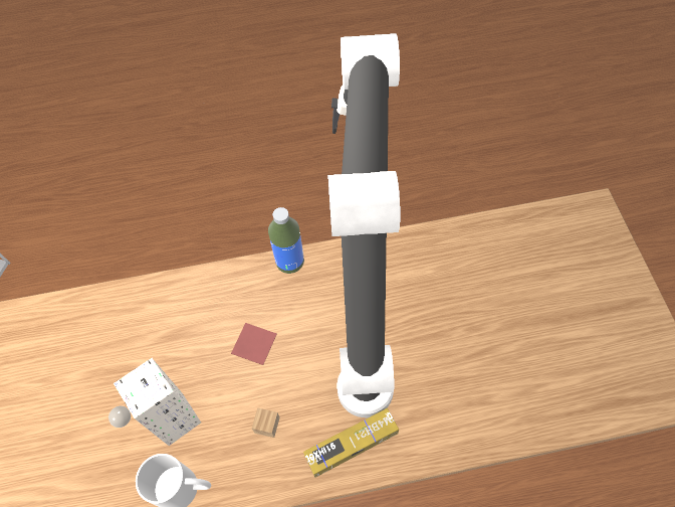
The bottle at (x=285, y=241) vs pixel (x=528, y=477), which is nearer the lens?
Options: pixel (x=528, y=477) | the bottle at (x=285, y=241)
the bottle at (x=285, y=241)
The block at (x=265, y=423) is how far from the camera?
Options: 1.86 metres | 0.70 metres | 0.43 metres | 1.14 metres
1.14 metres
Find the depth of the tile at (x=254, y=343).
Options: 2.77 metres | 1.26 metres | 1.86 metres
1.26 metres
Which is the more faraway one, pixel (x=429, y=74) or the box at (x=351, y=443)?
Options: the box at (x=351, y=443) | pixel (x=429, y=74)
pixel (x=429, y=74)
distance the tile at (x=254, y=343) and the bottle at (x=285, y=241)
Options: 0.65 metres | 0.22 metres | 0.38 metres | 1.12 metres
0.22 metres
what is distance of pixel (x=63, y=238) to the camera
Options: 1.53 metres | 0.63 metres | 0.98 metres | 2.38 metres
2.38 metres
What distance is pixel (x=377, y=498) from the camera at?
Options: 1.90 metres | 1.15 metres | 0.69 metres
1.90 metres
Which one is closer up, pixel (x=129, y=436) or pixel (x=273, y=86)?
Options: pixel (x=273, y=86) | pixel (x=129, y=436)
pixel (x=129, y=436)
